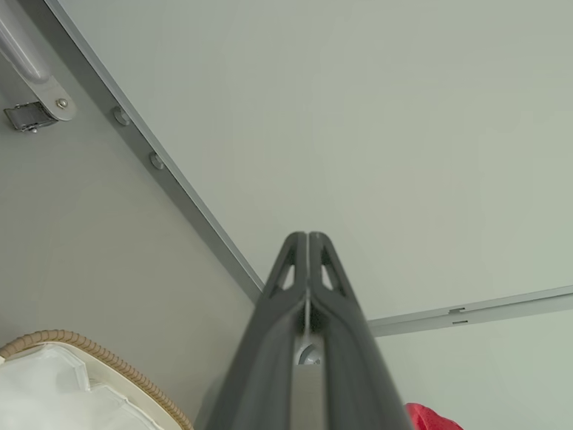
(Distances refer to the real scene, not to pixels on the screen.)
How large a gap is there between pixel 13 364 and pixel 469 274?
770 mm

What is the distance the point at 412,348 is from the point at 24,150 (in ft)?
3.073

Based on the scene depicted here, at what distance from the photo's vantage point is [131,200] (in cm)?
67.2

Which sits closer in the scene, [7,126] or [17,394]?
[17,394]

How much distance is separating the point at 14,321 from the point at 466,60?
0.692 m

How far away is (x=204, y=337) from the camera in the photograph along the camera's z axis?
0.740m

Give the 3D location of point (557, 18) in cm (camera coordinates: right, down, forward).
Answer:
(34.9, -25.4, 44.1)

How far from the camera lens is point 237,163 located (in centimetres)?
66.3

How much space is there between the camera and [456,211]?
25.75 inches

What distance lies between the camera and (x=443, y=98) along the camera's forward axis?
533mm

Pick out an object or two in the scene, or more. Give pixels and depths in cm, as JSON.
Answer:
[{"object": "panels", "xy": [489, 118], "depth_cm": 53.9}]

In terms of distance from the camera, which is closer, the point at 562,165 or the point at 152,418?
the point at 152,418

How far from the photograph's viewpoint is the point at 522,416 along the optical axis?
1.052m

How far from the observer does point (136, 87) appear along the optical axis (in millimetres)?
602

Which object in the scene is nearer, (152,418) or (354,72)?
(152,418)

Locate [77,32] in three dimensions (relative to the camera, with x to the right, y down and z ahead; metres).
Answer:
(-0.325, -0.284, 0.561)

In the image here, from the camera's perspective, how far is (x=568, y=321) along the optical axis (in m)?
0.778

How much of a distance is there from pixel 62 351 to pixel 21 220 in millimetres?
229
